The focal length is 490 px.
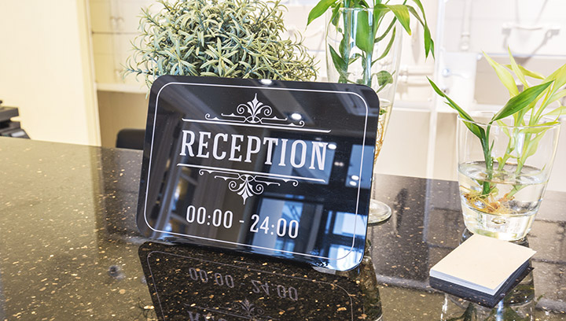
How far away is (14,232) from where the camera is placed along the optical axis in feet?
2.23

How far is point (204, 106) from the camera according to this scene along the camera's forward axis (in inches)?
25.0

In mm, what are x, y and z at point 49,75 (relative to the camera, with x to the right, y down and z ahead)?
(-1629, -589, 3389)

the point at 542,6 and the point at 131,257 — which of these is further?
the point at 542,6

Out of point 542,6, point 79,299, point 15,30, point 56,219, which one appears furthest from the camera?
point 15,30

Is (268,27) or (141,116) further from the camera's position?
(141,116)

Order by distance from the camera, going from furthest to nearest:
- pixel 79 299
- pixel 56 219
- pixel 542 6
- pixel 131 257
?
pixel 542 6
pixel 56 219
pixel 131 257
pixel 79 299

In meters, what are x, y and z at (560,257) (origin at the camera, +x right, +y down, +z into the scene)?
(0.34, 0.12, 0.61)

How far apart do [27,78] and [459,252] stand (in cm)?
355

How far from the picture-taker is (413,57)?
2752mm

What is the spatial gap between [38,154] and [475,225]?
93 cm

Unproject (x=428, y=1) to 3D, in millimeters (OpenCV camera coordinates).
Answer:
(802, -876, 2691)

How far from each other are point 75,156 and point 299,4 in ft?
7.03

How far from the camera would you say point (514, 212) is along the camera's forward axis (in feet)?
2.01

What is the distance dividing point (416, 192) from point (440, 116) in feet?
7.07

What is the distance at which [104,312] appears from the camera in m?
0.48

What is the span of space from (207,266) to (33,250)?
24 centimetres

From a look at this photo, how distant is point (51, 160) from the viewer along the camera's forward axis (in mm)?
1043

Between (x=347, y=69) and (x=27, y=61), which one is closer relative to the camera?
(x=347, y=69)

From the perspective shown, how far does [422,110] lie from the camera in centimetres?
287

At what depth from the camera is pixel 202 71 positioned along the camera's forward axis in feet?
2.18

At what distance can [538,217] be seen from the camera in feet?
2.45

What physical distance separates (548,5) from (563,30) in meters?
0.15
